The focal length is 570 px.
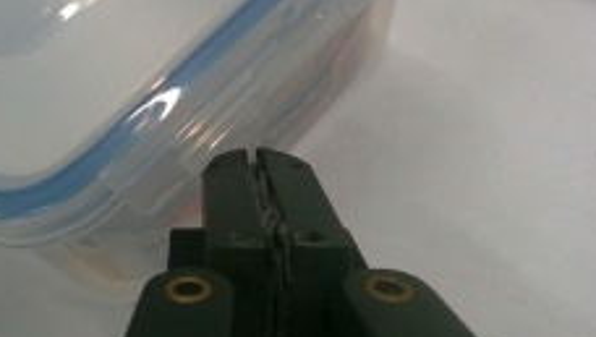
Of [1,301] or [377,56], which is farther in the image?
[377,56]

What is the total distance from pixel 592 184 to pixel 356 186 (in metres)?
0.056

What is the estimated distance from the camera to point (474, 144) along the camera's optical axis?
0.160 meters

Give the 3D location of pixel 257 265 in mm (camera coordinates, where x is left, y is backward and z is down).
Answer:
(6, -79, 13)

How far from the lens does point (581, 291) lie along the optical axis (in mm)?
140

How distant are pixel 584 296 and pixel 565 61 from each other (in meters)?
0.067

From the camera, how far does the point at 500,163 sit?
157 mm

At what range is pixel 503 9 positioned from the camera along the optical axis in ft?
0.596

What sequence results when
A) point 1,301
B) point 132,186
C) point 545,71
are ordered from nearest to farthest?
point 132,186 → point 1,301 → point 545,71

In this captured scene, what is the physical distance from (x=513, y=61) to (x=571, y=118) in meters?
0.023

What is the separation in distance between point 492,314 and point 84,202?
98mm

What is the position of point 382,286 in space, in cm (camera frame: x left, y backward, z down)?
(-1.1, -7.6, 1.5)

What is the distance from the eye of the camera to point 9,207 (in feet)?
0.260

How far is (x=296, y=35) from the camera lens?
0.351 ft

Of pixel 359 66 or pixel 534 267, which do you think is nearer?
pixel 534 267

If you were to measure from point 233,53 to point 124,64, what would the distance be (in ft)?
0.061

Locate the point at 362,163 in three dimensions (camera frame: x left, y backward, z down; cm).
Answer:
(-1.6, -15.8, -0.1)

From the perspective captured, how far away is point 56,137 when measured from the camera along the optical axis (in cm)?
8.5

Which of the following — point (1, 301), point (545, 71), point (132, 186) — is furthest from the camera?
point (545, 71)

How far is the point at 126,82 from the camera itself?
0.090 meters

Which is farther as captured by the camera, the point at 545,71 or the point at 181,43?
the point at 545,71

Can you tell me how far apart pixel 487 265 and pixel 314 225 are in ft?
0.244

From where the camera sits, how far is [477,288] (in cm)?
14.1
